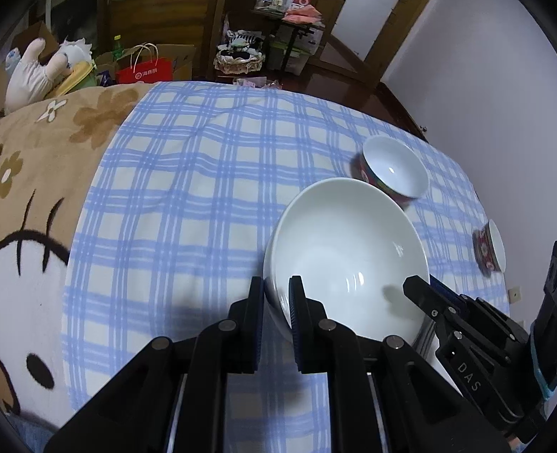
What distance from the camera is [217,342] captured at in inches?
2.59

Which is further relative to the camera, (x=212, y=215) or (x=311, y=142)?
(x=311, y=142)

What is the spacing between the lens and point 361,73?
1.579m

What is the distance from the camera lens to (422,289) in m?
0.134

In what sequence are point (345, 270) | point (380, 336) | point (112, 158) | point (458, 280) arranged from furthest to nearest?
point (458, 280) → point (112, 158) → point (345, 270) → point (380, 336)

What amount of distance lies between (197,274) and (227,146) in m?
0.164

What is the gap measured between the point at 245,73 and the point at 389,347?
124.0 cm

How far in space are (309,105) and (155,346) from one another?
1.277 ft

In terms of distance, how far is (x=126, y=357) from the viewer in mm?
134

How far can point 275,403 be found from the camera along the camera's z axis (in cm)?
15.0

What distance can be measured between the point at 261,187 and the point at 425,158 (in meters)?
0.388

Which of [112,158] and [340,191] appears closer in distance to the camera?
[340,191]

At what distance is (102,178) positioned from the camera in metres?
0.191

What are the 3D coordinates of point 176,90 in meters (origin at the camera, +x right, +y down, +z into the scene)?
(-0.172, -0.230, 0.290)

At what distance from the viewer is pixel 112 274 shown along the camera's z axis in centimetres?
16.2

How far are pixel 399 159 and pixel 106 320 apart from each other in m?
0.424

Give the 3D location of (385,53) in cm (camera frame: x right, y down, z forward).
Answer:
(96.2, -154.8, 133.1)

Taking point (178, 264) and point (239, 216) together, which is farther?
point (239, 216)

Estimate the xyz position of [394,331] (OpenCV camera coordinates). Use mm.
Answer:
(92, 83, 142)

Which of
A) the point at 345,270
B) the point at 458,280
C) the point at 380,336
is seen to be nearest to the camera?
the point at 380,336

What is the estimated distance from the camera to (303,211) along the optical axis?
15.0 cm

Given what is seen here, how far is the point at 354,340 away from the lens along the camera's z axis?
0.219ft

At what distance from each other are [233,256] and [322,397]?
166 millimetres
